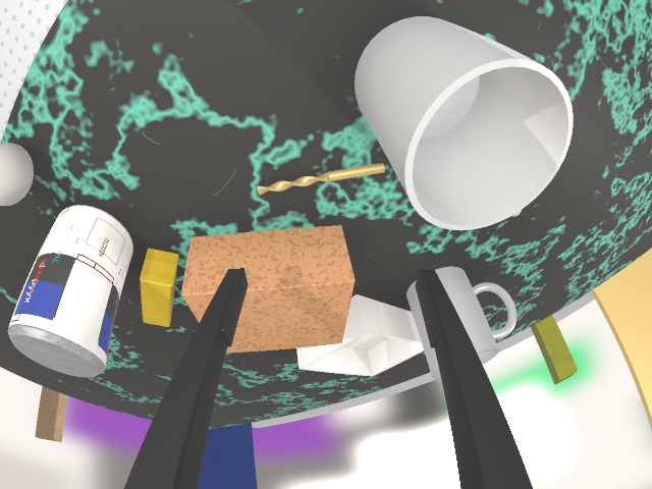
(1) In terms of distance to the camera, which is greater: the ball at 14,173 or the block at 158,286?
Solution: The block.
(2) How much more distant from the viewpoint is the tray at 367,346 than the mug at 474,128?
Solution: Roughly 0.271 meters.
(3) Less than 0.1 meters from the camera: is that where the box at 280,282 is?
Solution: Nope.
(4) What is the direct line distance between the block at 158,286 and the mug at 474,128?
Solution: Roughly 0.250 meters.
(5) How far does the can at 73,292 lie from the point of view of this shot?
Solution: Roughly 0.142 meters.
(6) I'd like to know how much farther the point at 252,465 is than the point at 225,4 from where the camera is.
Solution: Roughly 1.243 meters.
(7) Between the point at 590,237 and the point at 230,59, which is at greater depth?
Solution: The point at 590,237.
(8) Report the depth value at the point at 102,208.
Solution: Roughly 0.190 meters.
